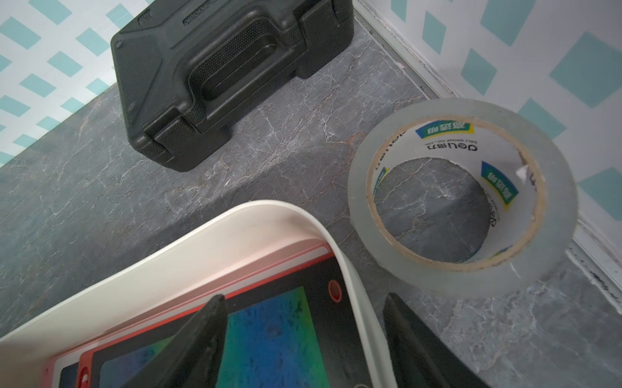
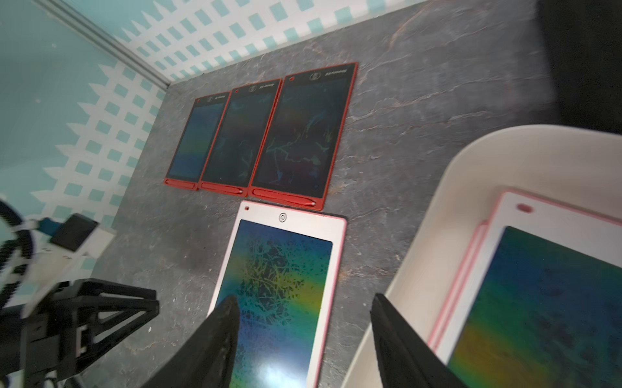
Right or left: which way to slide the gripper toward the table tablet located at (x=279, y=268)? Left
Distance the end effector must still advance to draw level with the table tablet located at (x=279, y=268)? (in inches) 6.2 in
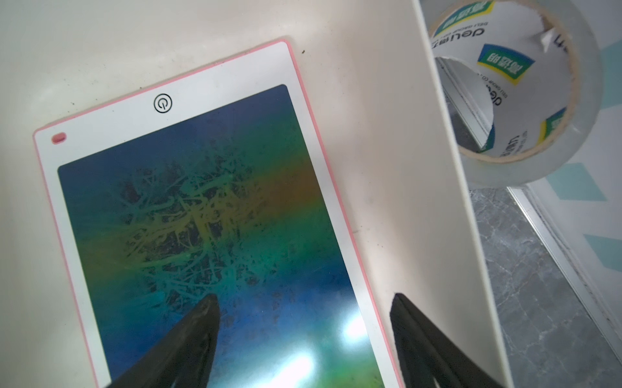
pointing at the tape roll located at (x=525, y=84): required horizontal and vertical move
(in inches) Right 5.2 in / up 3.2 in
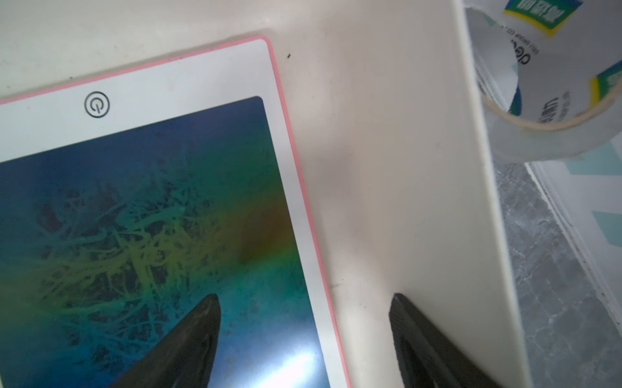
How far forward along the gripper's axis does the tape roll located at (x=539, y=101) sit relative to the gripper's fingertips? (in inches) 2.4 in
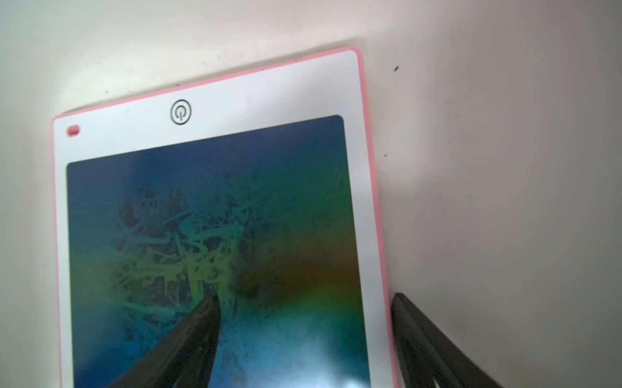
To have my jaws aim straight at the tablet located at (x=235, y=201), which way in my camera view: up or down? Up
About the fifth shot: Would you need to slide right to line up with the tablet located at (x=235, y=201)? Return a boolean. False
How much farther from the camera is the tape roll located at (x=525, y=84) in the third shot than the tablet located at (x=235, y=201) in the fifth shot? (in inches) 1.1 in
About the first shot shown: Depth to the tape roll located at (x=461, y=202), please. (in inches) 6.0 in
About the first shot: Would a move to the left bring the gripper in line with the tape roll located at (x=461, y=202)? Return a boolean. False
